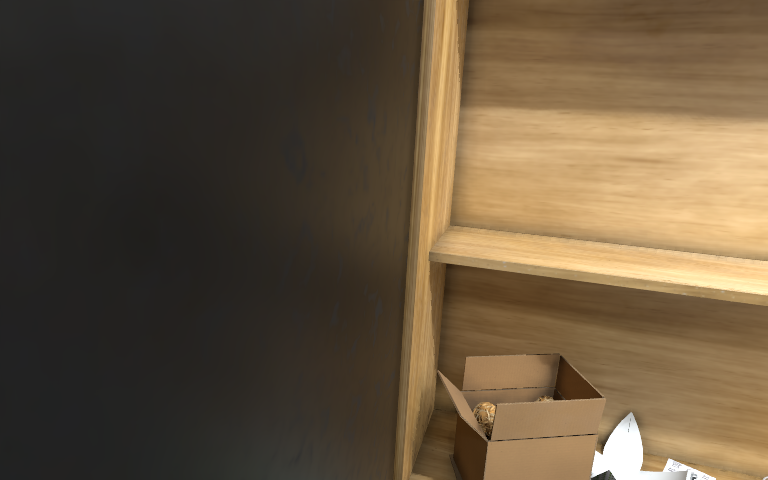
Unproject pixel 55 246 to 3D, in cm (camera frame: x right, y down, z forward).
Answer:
(-12.1, 0.2, 18.4)

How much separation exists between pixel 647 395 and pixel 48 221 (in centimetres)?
109.3

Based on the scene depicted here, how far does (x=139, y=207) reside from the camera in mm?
222

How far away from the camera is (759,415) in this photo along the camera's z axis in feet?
3.107

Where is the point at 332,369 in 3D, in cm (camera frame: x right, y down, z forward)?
(-5.1, 12.9, 49.6)

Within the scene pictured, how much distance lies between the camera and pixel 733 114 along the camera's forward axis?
846 mm

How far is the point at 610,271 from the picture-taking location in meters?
0.777

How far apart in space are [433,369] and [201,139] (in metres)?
0.890

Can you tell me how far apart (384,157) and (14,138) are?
1.438 ft

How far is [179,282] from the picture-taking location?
10.01 inches

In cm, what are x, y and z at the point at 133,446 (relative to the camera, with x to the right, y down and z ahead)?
(-11.9, 9.8, 23.6)

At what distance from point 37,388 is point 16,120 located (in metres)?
0.097

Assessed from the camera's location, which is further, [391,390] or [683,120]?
[683,120]

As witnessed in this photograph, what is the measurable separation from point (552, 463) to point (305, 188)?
27.60 inches

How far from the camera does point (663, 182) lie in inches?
35.46

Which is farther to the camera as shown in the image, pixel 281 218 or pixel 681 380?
pixel 681 380

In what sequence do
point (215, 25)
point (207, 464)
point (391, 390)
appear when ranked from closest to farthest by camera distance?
point (215, 25)
point (207, 464)
point (391, 390)

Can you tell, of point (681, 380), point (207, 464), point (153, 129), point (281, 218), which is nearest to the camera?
point (153, 129)

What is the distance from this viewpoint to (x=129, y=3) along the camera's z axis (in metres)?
0.203

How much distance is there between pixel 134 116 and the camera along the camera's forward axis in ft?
0.698

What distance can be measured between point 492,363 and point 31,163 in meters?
0.866

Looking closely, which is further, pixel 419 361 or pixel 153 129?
pixel 419 361

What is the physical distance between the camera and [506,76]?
93.4cm
